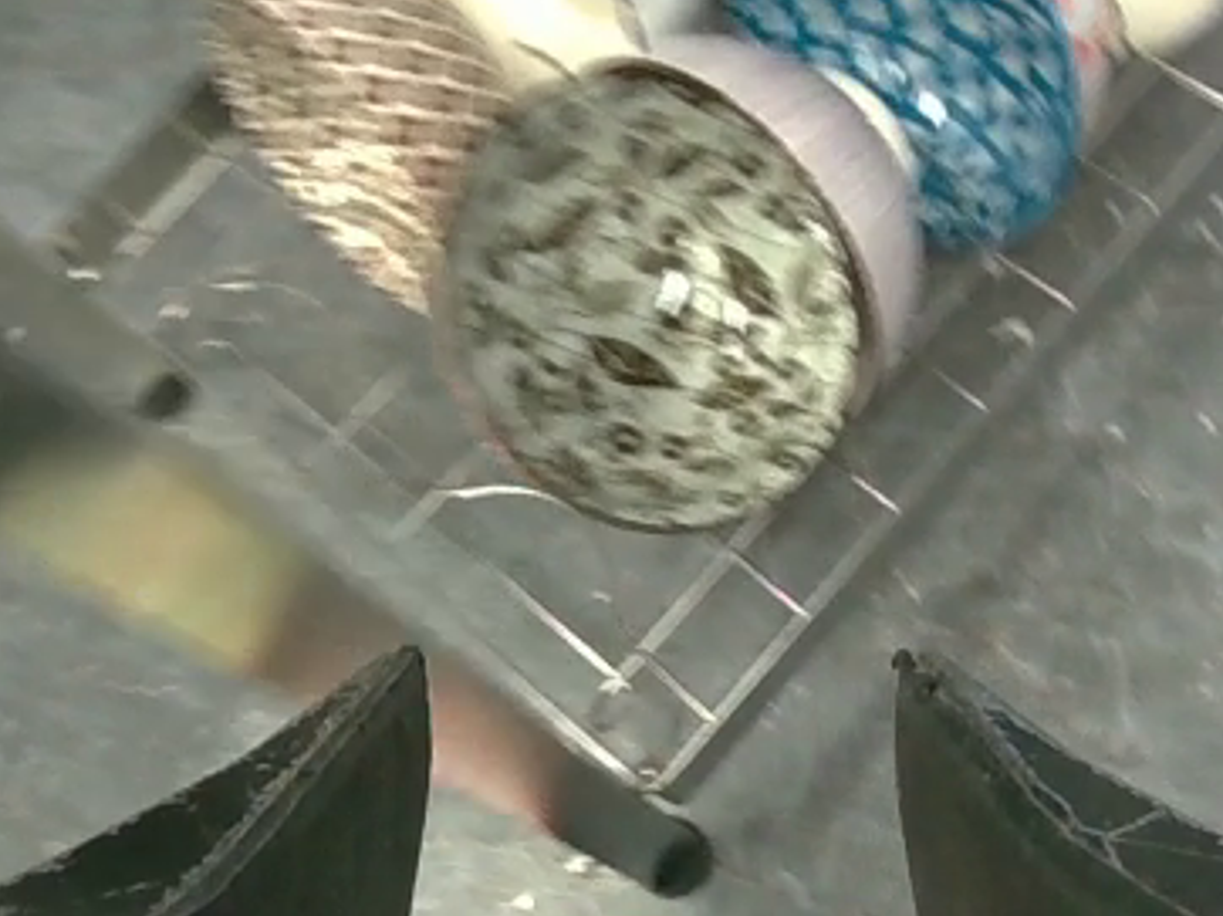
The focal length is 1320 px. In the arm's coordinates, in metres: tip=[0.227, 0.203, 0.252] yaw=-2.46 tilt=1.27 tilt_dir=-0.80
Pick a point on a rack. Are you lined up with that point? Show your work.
Rack: at (643, 647)
Where the gripper would land if it went straight down: (888, 912)
Offset right in the picture ≈ -0.070 m
Offset up in the picture ≈ 0.082 m
Picture right, in the arm's axes = (cos(yaw), sin(yaw)) = (cos(-2.46), sin(-2.46)) = (-0.777, -0.630)
Picture up, in the arm's axes = (-sin(yaw), cos(yaw)) = (0.630, -0.777)
Move = offset right * picture right + offset up * picture up = -0.070 * (-0.777, -0.630) + 0.082 * (0.630, -0.777) = (0.106, -0.020) m
Target = tip + move = (0.227, 0.203) + (0.106, -0.020) = (0.333, 0.183) m
Distance to move = sqrt(0.106^2 + (-0.020)^2) = 0.108 m
Lined up (within 0.02 m)? 0.108 >= 0.02, so no
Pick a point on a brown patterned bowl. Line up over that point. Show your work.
Brown patterned bowl: at (356, 79)
Where the gripper would land if it went straight down: (888, 912)
Offset right in the picture ≈ -0.108 m
Offset up in the picture ≈ 0.194 m
Picture right, in the arm's axes = (cos(yaw), sin(yaw)) = (cos(-2.46), sin(-2.46)) = (-0.777, -0.630)
Picture up, in the arm's axes = (-sin(yaw), cos(yaw)) = (0.630, -0.777)
Move = offset right * picture right + offset up * picture up = -0.108 * (-0.777, -0.630) + 0.194 * (0.630, -0.777) = (0.206, -0.083) m
Target = tip + move = (0.227, 0.203) + (0.206, -0.083) = (0.433, 0.120) m
Distance to move = sqrt(0.206^2 + (-0.083)^2) = 0.222 m
Lined up before the move (within 0.02 m)? 0.222 >= 0.02, so no
